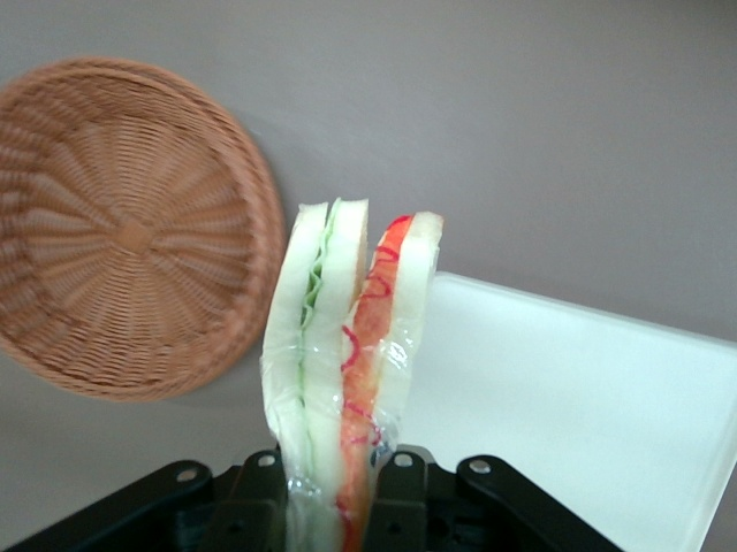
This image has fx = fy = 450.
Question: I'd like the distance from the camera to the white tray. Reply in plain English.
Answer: About 46.3 centimetres from the camera.

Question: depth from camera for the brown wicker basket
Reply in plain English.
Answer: It's 41.8 centimetres away.

